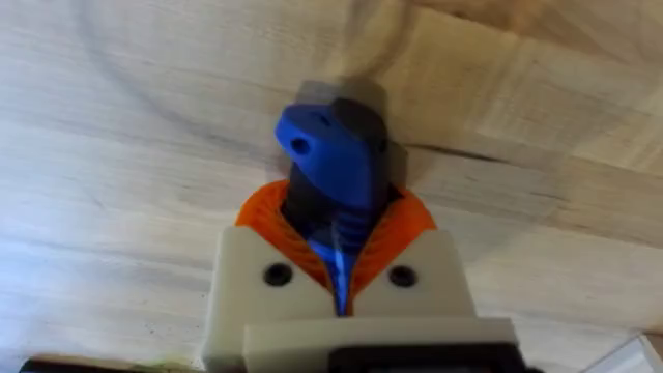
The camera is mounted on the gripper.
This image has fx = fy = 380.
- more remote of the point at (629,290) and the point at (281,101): The point at (629,290)
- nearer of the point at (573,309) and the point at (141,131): The point at (141,131)
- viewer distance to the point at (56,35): 16.5 cm
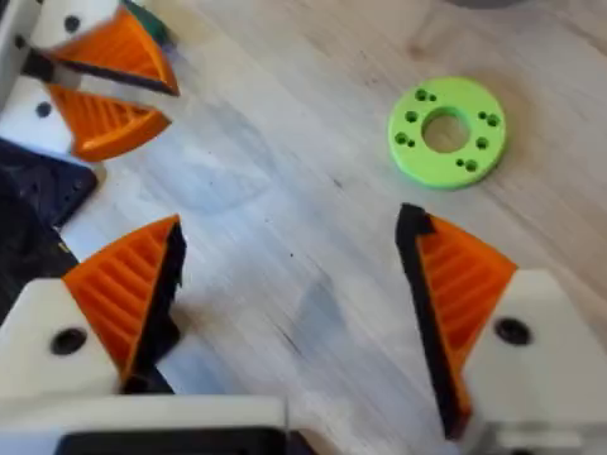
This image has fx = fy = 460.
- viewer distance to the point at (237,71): 46.0 cm
